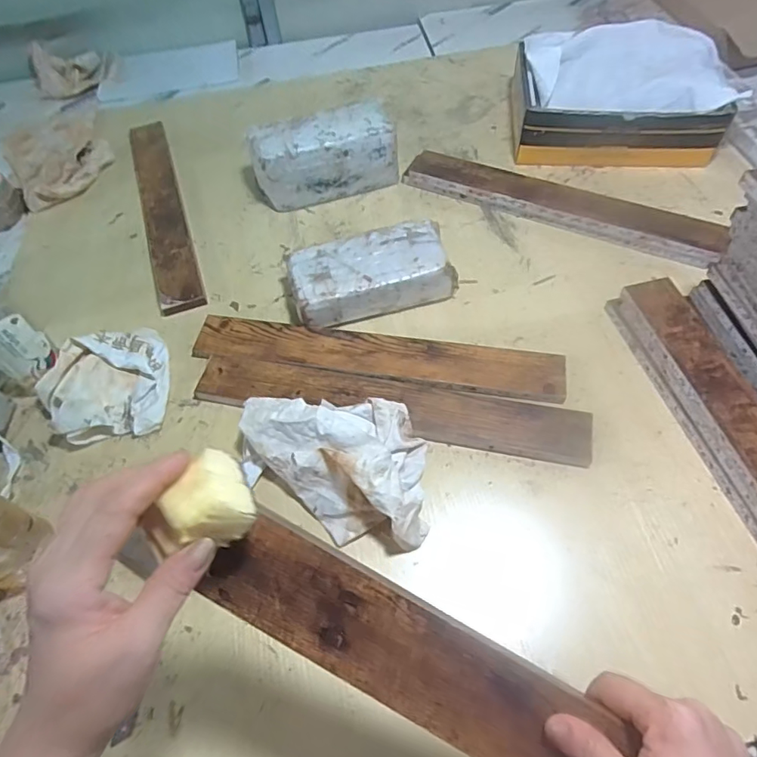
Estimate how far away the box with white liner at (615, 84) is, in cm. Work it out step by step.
Edges: (510, 93), (750, 93)
Physical size: about 38.9 cm
Size in the image = 750 - 510 = 240 px
Focal length: about 520 px
Distance = focal length * physical size / size in the image = 520 * 38.9 / 240 = 84.3 cm
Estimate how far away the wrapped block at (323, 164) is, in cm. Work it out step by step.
Edges: (253, 173), (397, 137)
Physical size: about 23.1 cm
Size in the image = sqrt((397 - 253)^2 + (173 - 137)^2) = 148 px
Distance = focal length * physical size / size in the image = 520 * 23.1 / 148 = 81.2 cm
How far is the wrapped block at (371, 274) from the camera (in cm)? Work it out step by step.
Edges: (290, 297), (447, 257)
Physical size: about 21.5 cm
Size in the image = sqrt((447 - 290)^2 + (297 - 257)^2) = 162 px
Distance = focal length * physical size / size in the image = 520 * 21.5 / 162 = 69.0 cm
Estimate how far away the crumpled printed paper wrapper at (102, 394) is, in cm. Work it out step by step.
Edges: (34, 387), (169, 387)
Physical size: about 16.2 cm
Size in the image = 169 - 34 = 135 px
Distance = focal length * physical size / size in the image = 520 * 16.2 / 135 = 62.4 cm
